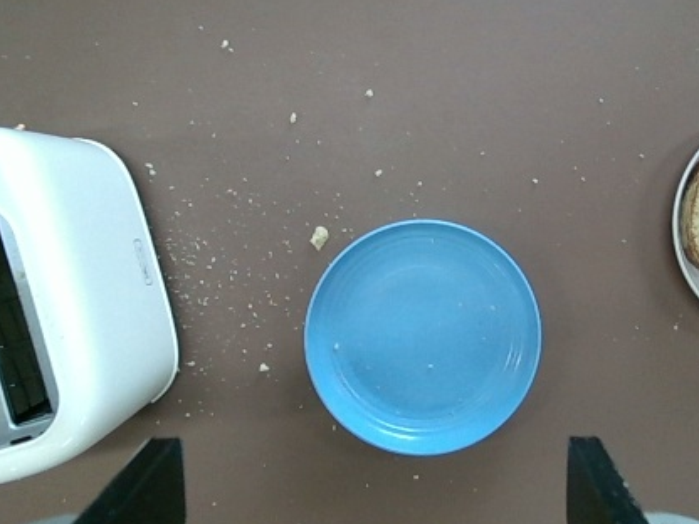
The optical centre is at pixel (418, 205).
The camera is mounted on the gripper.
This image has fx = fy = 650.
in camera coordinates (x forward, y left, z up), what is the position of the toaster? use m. (0.394, 0.237, -0.011)
